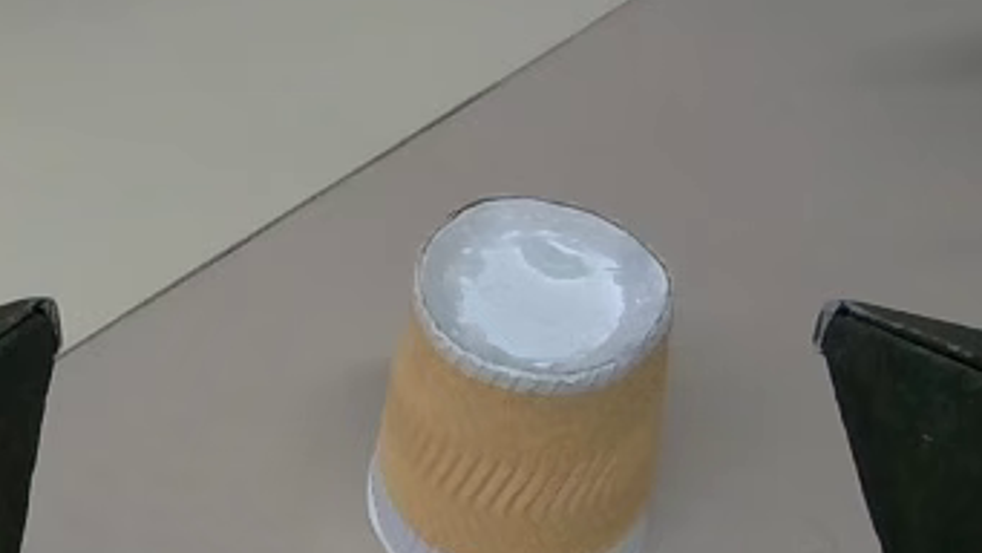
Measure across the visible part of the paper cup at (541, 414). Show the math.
True size ≈ 5.9 cm
Opposite edges: (391, 387), (657, 435)
Size in the image = √((657 - 391)² + (435 - 387)²) = 270 px
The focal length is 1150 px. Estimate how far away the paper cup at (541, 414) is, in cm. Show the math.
Distance from the camera = focal length · true size / size in the image = 1150 · 5.9 / 270 = 25.1 cm
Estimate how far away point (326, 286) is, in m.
0.346
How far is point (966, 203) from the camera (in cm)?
35.9
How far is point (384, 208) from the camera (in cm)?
36.8
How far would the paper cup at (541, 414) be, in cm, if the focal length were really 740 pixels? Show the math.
Distance from the camera = focal length · true size / size in the image = 740 · 5.9 / 270 = 16.2 cm
